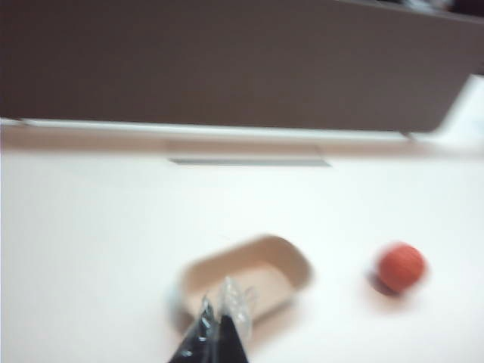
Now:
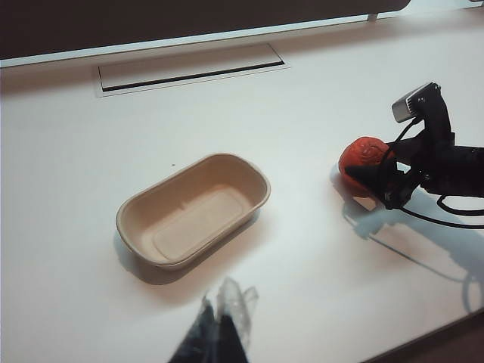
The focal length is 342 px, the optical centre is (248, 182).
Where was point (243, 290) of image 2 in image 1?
out of view
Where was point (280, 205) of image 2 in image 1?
[318, 293]
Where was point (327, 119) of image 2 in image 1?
[366, 220]
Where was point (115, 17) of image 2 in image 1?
[195, 105]
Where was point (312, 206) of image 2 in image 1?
[349, 299]
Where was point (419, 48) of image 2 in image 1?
[451, 172]
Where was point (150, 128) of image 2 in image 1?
[209, 201]
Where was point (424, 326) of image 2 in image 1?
out of view
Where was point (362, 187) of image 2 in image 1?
[398, 290]
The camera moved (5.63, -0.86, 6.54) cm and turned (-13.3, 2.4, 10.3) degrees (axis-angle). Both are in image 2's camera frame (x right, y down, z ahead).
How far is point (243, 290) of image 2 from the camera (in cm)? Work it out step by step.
In image 1: out of view, so can't triangulate
Depth ≈ 39.5 cm
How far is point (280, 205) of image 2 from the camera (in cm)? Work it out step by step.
In image 1: (318, 293)
Lens distortion: small
Corrected for the turn = (318, 293) rotated by (13.3, -2.4, -10.3) degrees = (311, 198)
Shift in x = 311 − 280 = 31 px
Pixels from centre = 311 − 248 = 63 px
Depth = (focal length × move right − pixels from centre × move ahead) / shift = (342 × 5.63 − 63 × 6.54) / 31 = (1925.46 − 412.02) / 31 = 1513.44 / 31 = 48.8 cm
